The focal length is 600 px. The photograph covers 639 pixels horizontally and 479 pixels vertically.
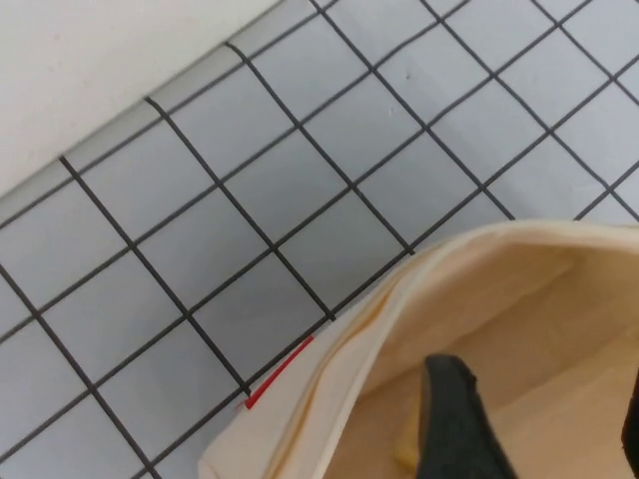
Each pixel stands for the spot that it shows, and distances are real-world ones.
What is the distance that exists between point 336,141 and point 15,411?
197 millimetres

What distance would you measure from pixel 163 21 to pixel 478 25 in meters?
0.18

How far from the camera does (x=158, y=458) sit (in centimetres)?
26.1

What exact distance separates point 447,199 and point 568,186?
6.5cm

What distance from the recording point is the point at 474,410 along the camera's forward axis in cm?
8.9

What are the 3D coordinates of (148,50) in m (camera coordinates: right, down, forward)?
(-0.076, -0.090, 0.277)

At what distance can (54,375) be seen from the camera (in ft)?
0.88

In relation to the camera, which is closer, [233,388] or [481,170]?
[233,388]

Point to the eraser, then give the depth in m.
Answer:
[404,454], 0.267 m

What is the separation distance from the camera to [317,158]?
311 millimetres

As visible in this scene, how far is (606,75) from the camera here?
13.54 inches

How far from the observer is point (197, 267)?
28.8 cm

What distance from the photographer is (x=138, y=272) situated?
28.5 cm

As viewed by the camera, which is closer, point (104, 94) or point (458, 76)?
point (104, 94)

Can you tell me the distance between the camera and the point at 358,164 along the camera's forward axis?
0.31 meters

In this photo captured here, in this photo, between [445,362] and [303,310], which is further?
[303,310]

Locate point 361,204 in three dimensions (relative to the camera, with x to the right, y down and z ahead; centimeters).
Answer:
(2.3, -2.2, 30.5)

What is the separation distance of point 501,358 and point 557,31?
199mm
